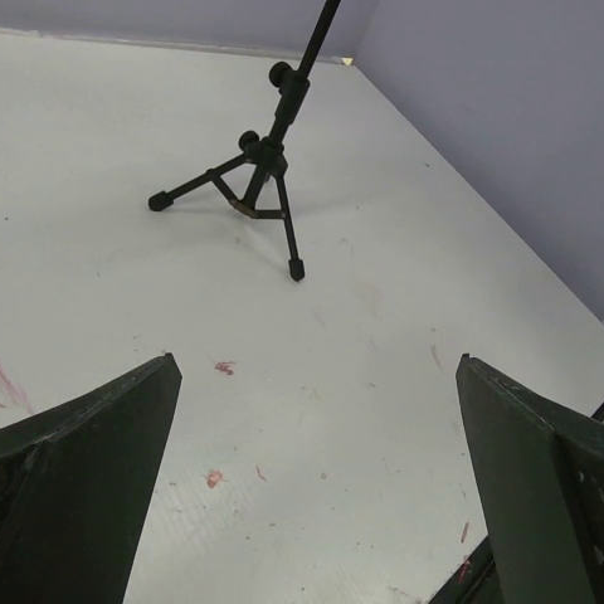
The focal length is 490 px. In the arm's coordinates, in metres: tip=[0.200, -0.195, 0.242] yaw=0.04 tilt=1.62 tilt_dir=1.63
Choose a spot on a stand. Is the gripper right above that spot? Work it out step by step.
Stand: pixel (261, 151)
Spot straight below the gripper: (169, 568)
Offset right in the picture ≈ -0.010 m (measured parallel to the ground, though from here the point appears right of the landing spot)
Offset up in the picture ≈ 0.330 m
Picture right, in the arm's axes = (cos(yaw), sin(yaw)) = (cos(0.04), sin(0.04)) = (0.999, 0.040)
Picture up, in the arm's axes = (-sin(yaw), cos(yaw)) = (-0.040, 0.999)
Move = offset right * picture right + offset up * picture up = -0.010 * (0.999, 0.040) + 0.330 * (-0.040, 0.999) = (-0.023, 0.329) m
Target = tip + move = (0.200, -0.195) + (-0.023, 0.329) = (0.177, 0.134) m
Length of the move = sqrt((-0.023)^2 + 0.329^2) = 0.330 m
Lined up (within 0.02 m)? 0.330 >= 0.02, so no
